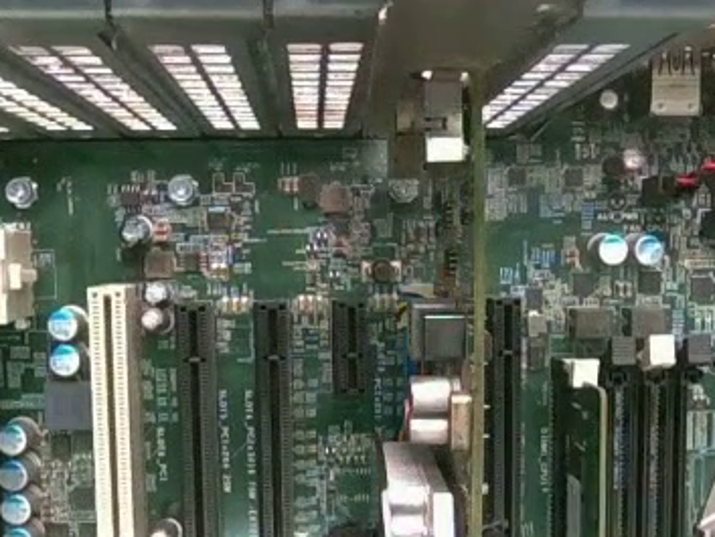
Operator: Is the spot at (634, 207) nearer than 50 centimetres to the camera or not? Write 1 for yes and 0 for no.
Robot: 1
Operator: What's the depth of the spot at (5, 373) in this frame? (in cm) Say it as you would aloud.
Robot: twenty-one centimetres
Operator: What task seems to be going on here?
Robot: It looks like work on or inspection of a computer's insides, though no action is plainly visible.
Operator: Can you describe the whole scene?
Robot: A green motherboard fills most of the view, with a cream slot, several black slots and many small electronic components. A circuit card stands upright on it, seen edge-on, and memory-style slots are at the lower right. Metal panels with rows of vent openings run along the top.
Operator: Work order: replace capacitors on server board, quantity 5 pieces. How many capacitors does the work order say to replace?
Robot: The work order says to replace 5 pieces.
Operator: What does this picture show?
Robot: It shows a close view of a green computer circuit board with expansion slots, small components and a card standing upright in it.
